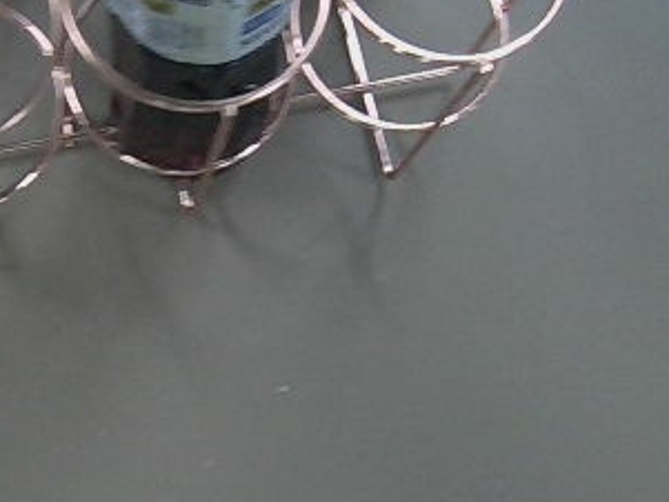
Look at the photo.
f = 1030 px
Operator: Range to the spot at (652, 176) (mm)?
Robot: Roughly 485 mm from the viewpoint.
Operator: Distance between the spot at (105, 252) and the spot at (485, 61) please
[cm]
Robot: Best guess: 16.7 cm.
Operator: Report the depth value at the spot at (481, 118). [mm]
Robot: Roughly 474 mm.
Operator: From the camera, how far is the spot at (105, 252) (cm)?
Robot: Depth: 41.7 cm.
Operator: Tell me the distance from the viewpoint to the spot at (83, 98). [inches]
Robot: About 16.9 in from the camera.
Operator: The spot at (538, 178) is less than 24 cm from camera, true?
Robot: no
